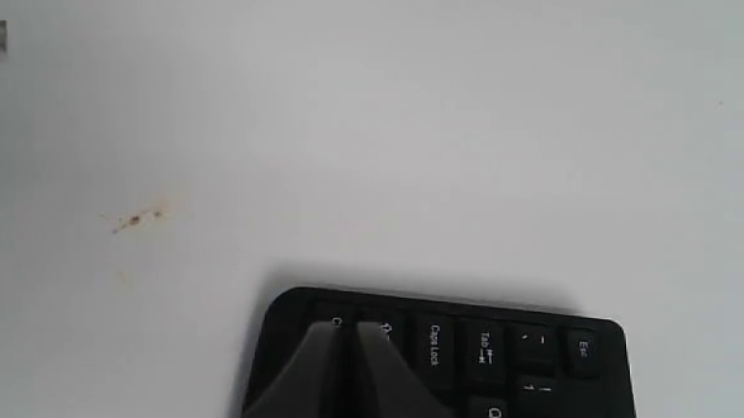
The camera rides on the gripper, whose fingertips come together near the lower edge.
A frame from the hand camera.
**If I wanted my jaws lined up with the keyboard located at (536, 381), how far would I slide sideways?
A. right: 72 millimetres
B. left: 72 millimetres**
A

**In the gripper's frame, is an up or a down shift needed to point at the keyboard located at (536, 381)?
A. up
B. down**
B

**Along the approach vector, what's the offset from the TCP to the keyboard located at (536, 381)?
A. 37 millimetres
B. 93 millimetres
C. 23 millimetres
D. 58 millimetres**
B

